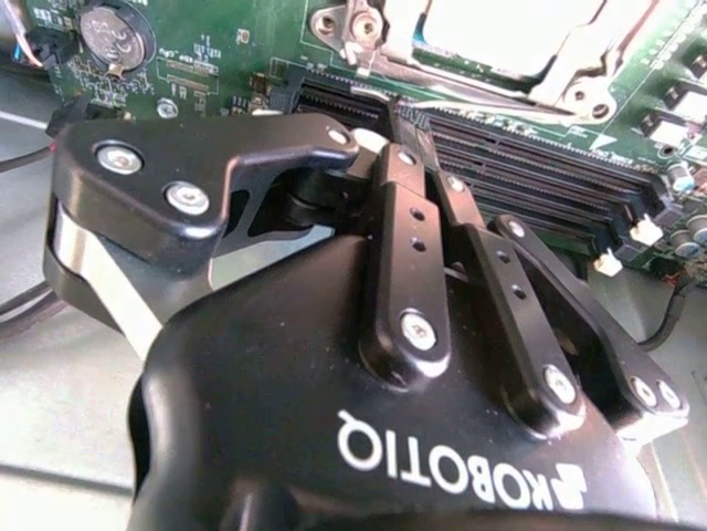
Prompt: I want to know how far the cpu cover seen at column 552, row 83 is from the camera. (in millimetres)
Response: 133

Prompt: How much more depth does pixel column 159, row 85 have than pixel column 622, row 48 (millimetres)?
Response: 33

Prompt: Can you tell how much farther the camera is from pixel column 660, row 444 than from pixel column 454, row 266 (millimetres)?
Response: 56

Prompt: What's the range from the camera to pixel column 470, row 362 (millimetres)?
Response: 70

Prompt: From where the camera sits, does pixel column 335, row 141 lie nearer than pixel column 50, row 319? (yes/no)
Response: yes

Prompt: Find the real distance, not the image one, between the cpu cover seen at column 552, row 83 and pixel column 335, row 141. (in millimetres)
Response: 77

